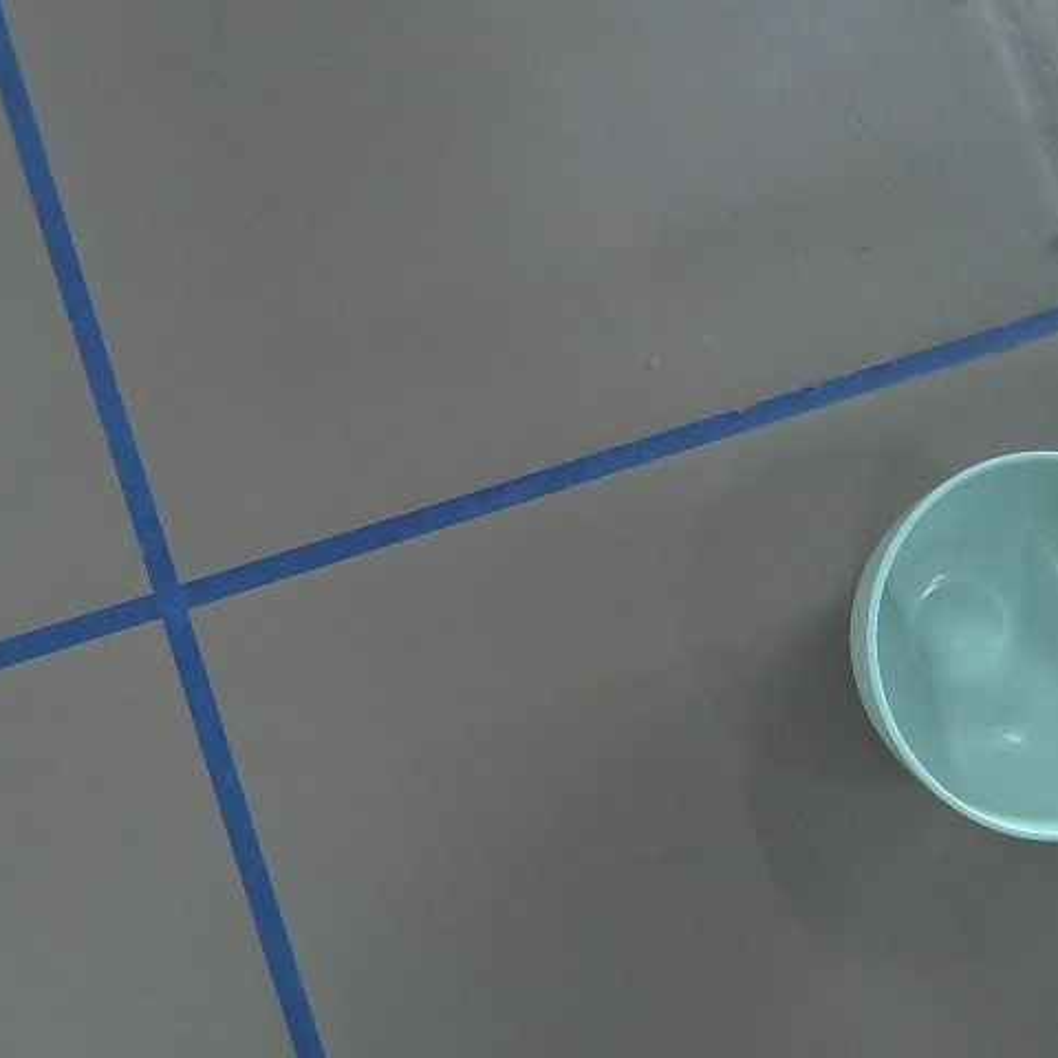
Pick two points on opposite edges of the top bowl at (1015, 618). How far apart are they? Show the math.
Actual size ~ 13.3 cm
Opposite edges: (1015, 455), (1015, 834)
Apparent size = 834 - 455 = 379 px
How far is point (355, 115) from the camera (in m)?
0.408
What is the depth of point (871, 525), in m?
0.415
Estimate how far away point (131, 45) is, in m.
0.402
